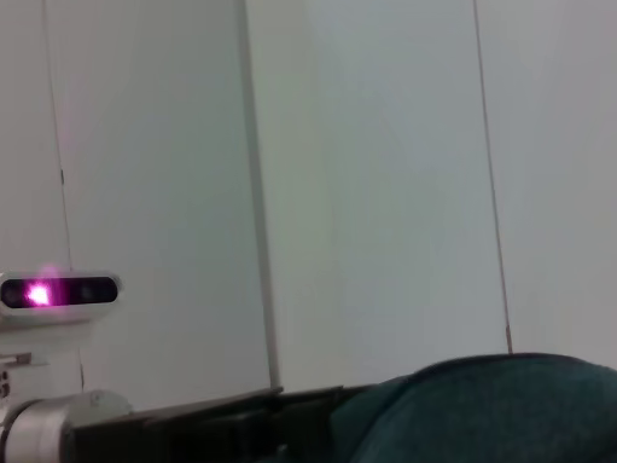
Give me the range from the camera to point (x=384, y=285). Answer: 92.0 cm
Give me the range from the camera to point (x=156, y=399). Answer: 140.2 cm
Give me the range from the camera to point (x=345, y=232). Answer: 101.0 cm
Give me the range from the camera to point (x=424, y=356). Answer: 84.6 cm
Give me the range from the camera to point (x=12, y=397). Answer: 34.6 cm
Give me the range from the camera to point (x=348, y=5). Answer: 90.6 cm
